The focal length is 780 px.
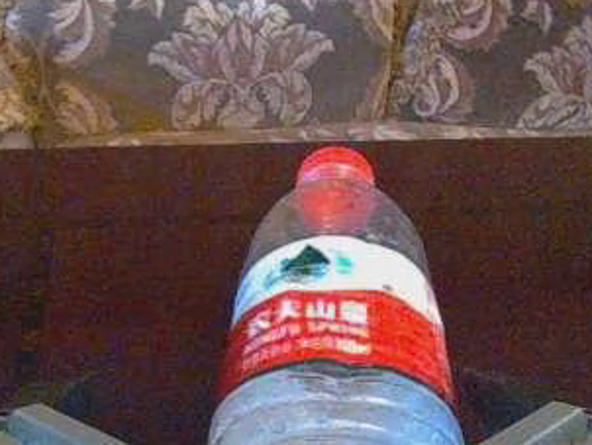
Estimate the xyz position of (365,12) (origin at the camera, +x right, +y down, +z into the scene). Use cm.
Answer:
(12.1, -37.1, 136.6)

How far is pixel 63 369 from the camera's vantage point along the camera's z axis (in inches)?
10.75

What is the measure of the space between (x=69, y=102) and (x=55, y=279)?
1005 mm

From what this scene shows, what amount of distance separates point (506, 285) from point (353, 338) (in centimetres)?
15.0

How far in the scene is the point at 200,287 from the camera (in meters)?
0.316

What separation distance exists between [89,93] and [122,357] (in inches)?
40.95

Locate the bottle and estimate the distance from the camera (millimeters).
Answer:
(336, 316), 206 millimeters

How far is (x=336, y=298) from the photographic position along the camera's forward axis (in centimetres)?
21.2

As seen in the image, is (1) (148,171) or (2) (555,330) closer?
(2) (555,330)

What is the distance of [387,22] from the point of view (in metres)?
1.391

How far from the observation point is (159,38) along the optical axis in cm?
125.8

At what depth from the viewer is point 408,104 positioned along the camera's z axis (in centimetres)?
141.6

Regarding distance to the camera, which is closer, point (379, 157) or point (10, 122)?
point (379, 157)

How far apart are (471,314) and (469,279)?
2.3cm

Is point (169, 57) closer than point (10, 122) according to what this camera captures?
No

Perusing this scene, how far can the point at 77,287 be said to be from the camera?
311mm

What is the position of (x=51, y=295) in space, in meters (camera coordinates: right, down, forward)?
(-0.098, 0.029, 0.305)

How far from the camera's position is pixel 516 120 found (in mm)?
1400
